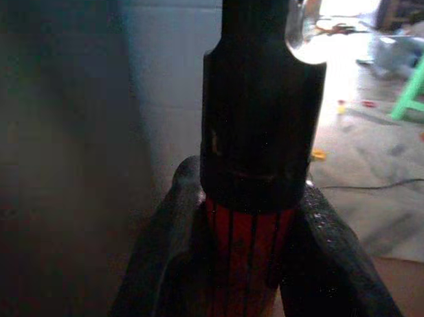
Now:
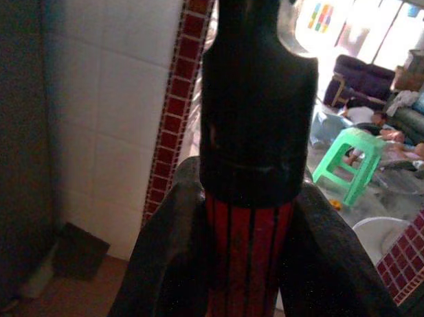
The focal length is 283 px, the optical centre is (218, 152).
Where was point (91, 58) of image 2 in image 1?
[166, 16]
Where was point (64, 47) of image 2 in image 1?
[133, 9]
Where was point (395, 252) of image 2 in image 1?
out of view
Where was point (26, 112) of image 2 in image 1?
[118, 95]
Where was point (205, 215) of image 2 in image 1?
on the gripper
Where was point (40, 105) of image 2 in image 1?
[127, 85]
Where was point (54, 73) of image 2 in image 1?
[127, 46]
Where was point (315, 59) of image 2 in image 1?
on the gripper
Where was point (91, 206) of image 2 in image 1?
hidden
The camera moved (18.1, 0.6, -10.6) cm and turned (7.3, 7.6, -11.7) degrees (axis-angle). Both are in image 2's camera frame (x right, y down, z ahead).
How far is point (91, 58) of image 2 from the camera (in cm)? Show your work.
Same point in image 1: (166, 16)
Lens distortion: small
With the camera's turn undone = (166, 16) rotated by (-7.3, -7.6, 11.7) degrees = (155, 44)
Shift in x = 155 - 91 = 64 px
Pixels from centre = 155 - 218 = -63 px
Depth = (focal length * move right - pixels from centre * move ahead) / shift = (283 * 18.1 - (-63) * (-10.6)) / 64 = (5122.3 - 667.8) / 64 = 4454.5 / 64 = 69.6 cm
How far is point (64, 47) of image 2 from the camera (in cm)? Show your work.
Same point in image 1: (133, 9)
Lens distortion: small
With the camera's turn undone = (133, 9) rotated by (-7.3, -7.6, 11.7) degrees = (124, 29)
Shift in x = 124 - 64 = 60 px
Pixels from centre = 124 - 218 = -94 px
Depth = (focal length * move right - pixels from centre * move ahead) / shift = (283 * 18.1 - (-94) * (-10.6)) / 60 = (5122.3 - 996.4) / 60 = 4125.9 / 60 = 68.8 cm
